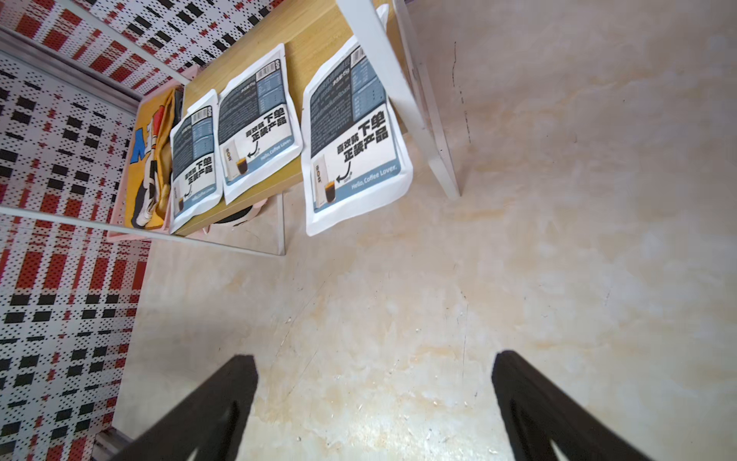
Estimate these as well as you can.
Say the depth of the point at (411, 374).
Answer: ~0.296 metres
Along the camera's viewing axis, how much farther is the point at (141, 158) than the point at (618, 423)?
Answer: ~0.366 metres
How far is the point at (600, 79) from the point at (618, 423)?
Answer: ~0.303 metres
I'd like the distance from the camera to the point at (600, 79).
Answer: ~0.269 metres
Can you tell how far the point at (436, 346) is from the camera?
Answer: ~0.290 metres
